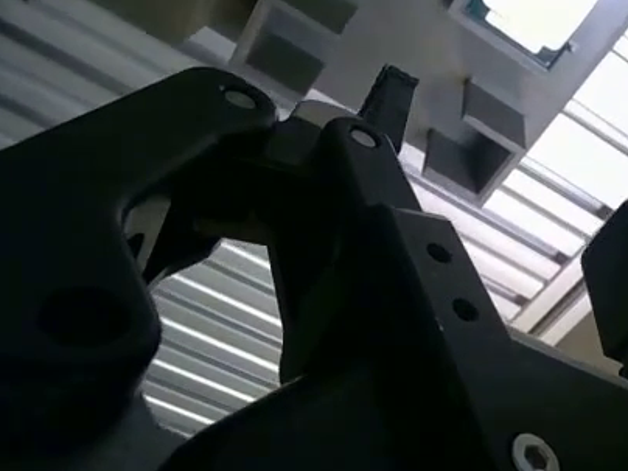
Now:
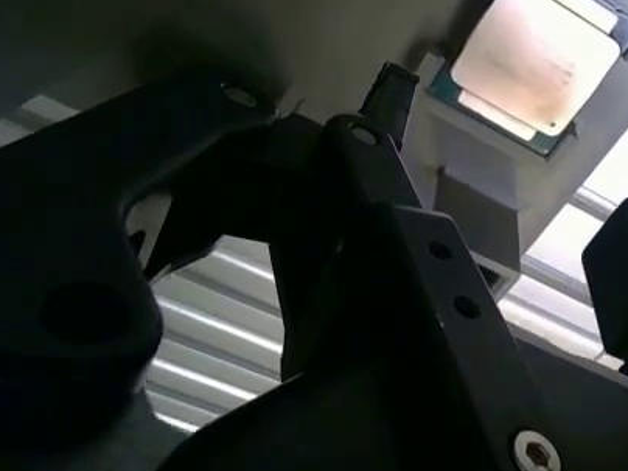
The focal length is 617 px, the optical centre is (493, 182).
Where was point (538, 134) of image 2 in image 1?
[543, 48]
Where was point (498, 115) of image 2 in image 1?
[514, 32]
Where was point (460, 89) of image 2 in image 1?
[488, 10]
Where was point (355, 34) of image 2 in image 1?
out of view
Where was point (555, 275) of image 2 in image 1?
[549, 175]
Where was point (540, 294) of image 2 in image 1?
[536, 191]
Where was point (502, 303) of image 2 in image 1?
[506, 198]
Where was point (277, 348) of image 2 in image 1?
hidden
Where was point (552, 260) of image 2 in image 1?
[547, 162]
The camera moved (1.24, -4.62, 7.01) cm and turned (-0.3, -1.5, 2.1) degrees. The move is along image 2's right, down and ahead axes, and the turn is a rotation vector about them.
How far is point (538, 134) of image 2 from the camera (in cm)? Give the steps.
Match in image 1: (543, 48)
Lens distortion: small
Corrected for the turn = (543, 48) rotated by (0.3, 1.5, -2.1) degrees = (554, 42)
Shift in y = 42 − 134 = -92 px
Pixels from centre = 42 − 182 = -140 px
Depth = (focal length × move down − pixels from centre × move ahead) ÷ shift = (617 × (-4.62) − (-140) × 7.01) ÷ (-92) = (-2850.54 − (-981.4)) ÷ (-92) = -1869.14 ÷ (-92) = 20.3 cm
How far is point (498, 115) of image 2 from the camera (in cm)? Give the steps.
Match in image 1: (514, 32)
Lens distortion: small
Corrected for the turn = (514, 32) rotated by (0.3, 1.5, -2.1) degrees = (525, 27)
Shift in y = 27 − 115 = -88 px
Pixels from centre = 27 − 182 = -155 px
Depth = (focal length × move down − pixels from centre × move ahead) ÷ shift = (617 × (-4.62) − (-155) × 7.01) ÷ (-88) = (-2850.54 − (-1086.55)) ÷ (-88) = -1763.99 ÷ (-88) = 20.0 cm
